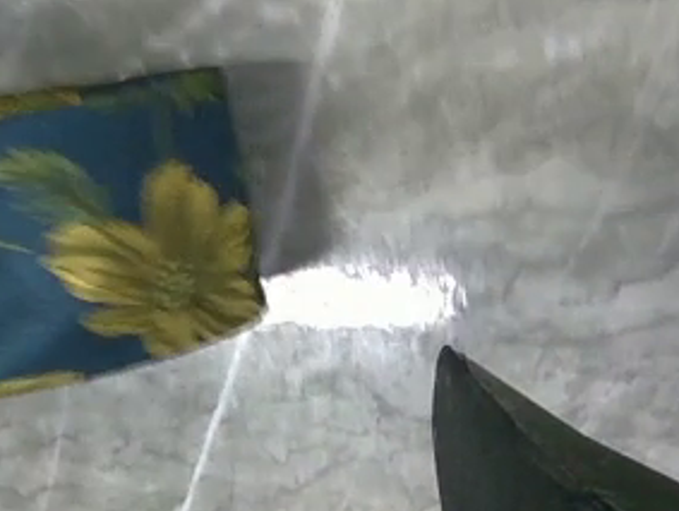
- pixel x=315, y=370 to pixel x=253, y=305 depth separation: 3.4 cm
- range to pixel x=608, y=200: 19.1 cm
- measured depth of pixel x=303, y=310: 21.9 cm
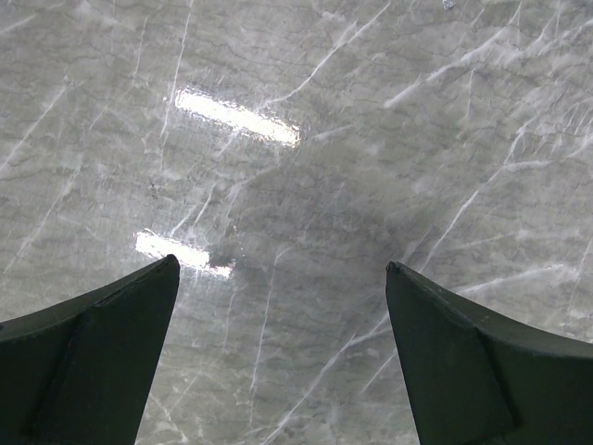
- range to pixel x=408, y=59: 21.1 cm
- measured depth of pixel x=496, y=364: 6.8 cm
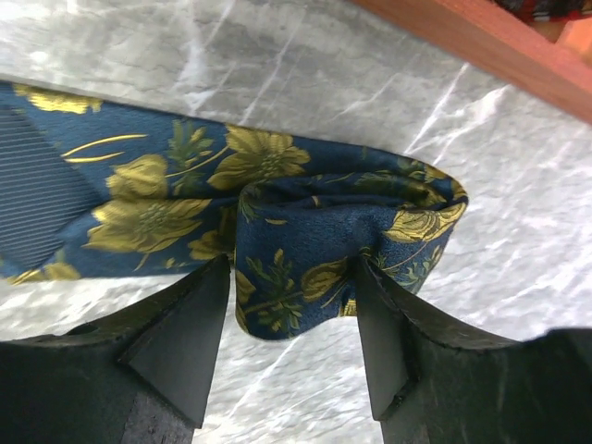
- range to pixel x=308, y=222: 12.7 cm
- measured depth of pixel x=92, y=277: 14.1 cm
